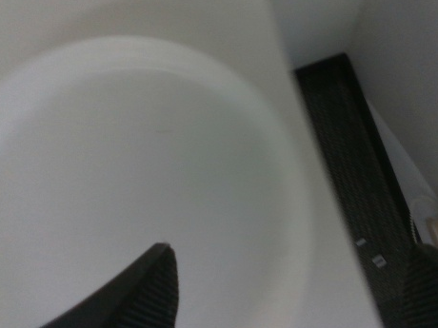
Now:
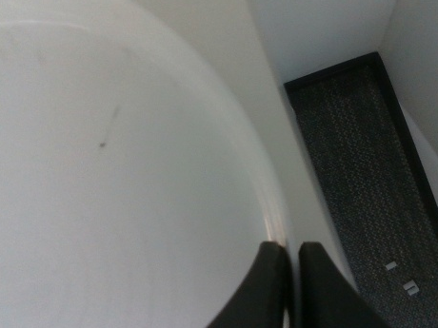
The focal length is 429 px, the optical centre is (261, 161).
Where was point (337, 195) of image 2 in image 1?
hidden
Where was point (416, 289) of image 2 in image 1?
[384, 262]
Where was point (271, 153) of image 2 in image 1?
[282, 107]
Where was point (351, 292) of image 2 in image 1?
on the gripper
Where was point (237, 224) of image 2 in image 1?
[261, 153]
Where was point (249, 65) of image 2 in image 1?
[267, 52]
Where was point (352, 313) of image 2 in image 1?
on the gripper
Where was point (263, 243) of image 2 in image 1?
on the gripper
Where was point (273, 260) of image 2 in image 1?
on the gripper
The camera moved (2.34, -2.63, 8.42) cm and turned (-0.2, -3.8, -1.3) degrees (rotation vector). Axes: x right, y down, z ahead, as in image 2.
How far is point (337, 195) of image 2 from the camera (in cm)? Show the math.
Match in image 1: hidden, so can't triangulate
Estimated depth ≈ 90.3 cm
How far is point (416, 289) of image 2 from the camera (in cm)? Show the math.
Match in image 1: (384, 262)
Lens distortion: small
With the camera's turn undone = (384, 262) rotated by (0.2, 3.8, 1.3) degrees = (413, 266)
Shift in y = 266 - 289 = -23 px
Pixels from centre = 266 - 161 = 105 px
Depth = (focal length · move down - pixels from centre · move ahead) / shift = (429 · (-2.63) - 105 · 8.42) / (-23) = (-1128.27 - 884.1) / (-23) = -2012.37 / (-23) = 87.5 cm
